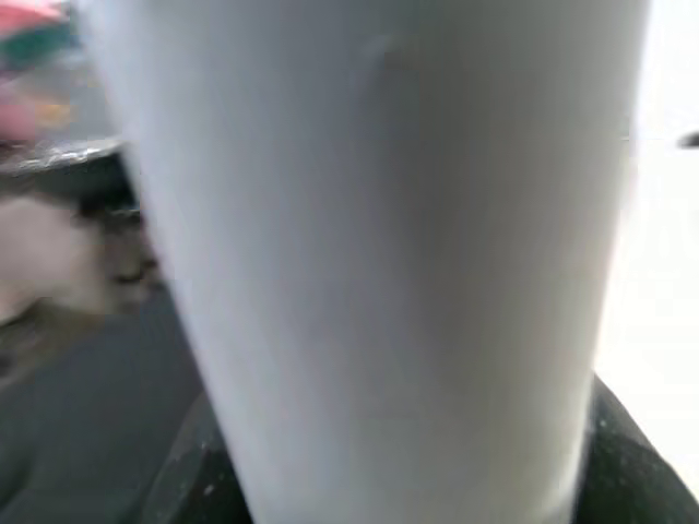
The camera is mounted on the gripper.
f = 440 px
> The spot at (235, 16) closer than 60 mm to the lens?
Yes
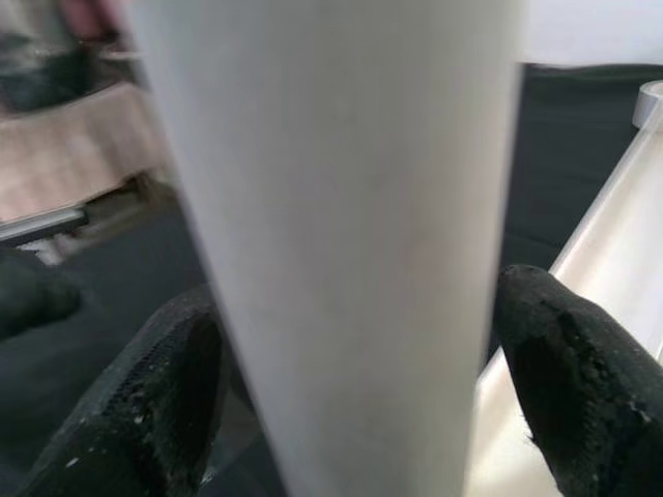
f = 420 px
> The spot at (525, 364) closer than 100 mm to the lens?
Yes
